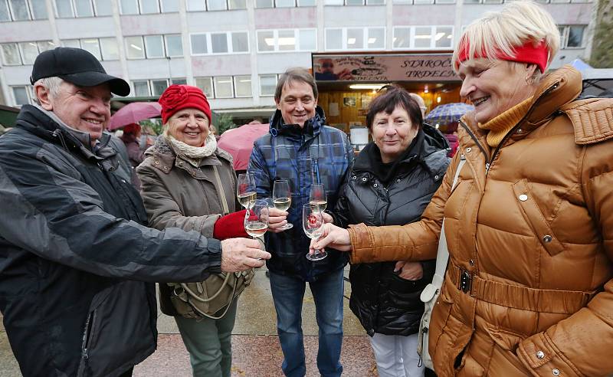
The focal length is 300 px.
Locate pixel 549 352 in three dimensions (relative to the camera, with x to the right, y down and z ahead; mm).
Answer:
(951, 642, 1163)

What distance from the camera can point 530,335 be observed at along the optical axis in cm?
128

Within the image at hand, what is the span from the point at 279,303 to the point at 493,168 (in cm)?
196

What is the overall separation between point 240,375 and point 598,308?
2817mm

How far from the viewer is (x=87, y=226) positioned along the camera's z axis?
1.35 m

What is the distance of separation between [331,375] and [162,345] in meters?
1.90

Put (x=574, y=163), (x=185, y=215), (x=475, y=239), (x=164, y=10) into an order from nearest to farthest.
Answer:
(x=574, y=163) → (x=475, y=239) → (x=185, y=215) → (x=164, y=10)

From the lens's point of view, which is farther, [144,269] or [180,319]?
[180,319]

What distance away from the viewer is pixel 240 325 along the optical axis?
360cm

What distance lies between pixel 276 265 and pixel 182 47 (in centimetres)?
2404

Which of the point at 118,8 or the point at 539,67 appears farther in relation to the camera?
the point at 118,8

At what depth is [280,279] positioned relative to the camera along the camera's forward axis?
2543mm

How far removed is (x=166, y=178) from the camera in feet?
6.85

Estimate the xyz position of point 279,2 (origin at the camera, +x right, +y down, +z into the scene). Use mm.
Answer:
(-1917, -13094, 20969)

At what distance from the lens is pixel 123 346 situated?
167 centimetres

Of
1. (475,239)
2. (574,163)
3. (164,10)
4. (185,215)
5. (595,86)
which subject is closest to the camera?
(574,163)

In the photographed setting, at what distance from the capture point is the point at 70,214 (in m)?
1.34

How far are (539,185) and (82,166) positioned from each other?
214cm

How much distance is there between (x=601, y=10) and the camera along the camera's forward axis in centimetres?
286

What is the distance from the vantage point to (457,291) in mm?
1530

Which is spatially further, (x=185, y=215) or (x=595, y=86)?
(x=595, y=86)

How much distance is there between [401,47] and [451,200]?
22762 millimetres

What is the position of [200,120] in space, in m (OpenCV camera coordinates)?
(-0.83, -0.53, 2.34)
